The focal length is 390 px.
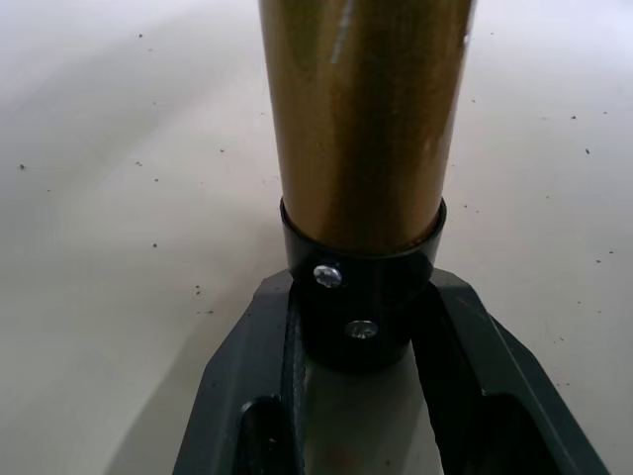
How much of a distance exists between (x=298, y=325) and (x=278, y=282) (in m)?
0.010

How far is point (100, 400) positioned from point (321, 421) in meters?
0.051

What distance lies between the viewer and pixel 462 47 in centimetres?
5.4

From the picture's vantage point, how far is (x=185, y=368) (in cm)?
9.3

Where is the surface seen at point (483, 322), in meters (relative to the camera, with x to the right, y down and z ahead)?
(0.029, 0.015, 0.068)

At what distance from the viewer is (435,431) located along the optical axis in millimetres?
74

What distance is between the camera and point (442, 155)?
61 mm

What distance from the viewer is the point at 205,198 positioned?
12.8 centimetres

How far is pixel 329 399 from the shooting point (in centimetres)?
9.0

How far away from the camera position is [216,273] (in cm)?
10.9

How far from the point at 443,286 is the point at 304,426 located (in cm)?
4.2

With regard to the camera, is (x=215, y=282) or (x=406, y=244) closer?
(x=406, y=244)

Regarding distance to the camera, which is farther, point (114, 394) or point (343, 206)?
point (114, 394)

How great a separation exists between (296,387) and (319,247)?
25 mm

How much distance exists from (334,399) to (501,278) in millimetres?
59

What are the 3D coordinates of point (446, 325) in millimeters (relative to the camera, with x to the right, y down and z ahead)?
(23, 16, 69)

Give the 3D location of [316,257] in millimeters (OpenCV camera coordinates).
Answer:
(0, 4, 69)

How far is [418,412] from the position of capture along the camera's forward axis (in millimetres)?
89

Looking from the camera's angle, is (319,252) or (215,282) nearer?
(319,252)

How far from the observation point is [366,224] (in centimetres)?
6.2

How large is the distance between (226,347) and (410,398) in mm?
49
